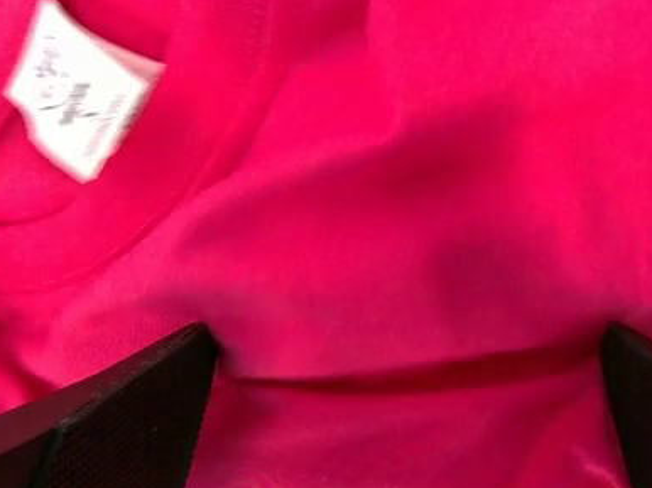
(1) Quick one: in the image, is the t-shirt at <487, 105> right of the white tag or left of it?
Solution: right
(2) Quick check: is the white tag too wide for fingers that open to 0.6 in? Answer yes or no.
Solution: Yes
